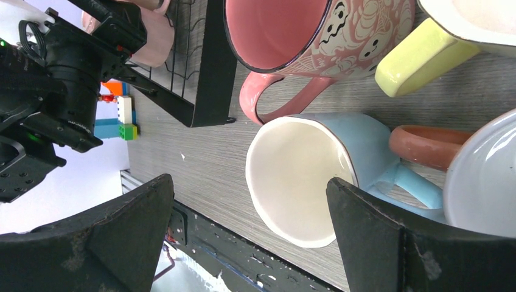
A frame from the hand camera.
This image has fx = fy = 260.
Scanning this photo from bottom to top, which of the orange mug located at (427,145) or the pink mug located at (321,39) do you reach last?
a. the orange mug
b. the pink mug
b
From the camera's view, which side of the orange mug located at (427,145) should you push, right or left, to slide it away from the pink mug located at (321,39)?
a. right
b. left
b
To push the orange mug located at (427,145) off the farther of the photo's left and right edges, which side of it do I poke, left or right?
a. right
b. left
a
